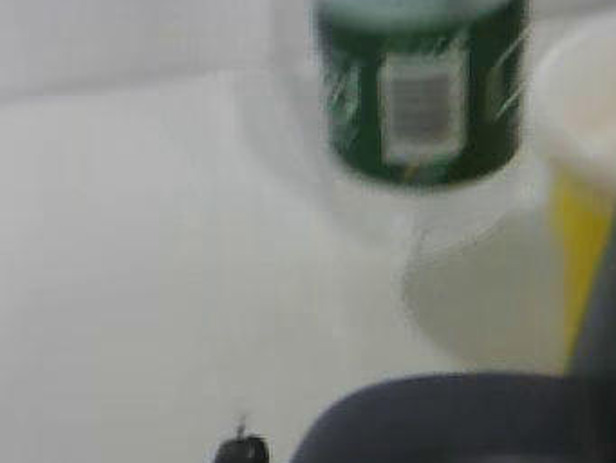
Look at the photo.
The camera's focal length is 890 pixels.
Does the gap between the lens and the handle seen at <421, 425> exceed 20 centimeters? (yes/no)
No.
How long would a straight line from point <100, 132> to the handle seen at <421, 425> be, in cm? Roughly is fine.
Best guess: 27 centimeters.
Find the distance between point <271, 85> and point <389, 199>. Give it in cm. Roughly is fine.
Roughly 12 centimeters in a straight line.
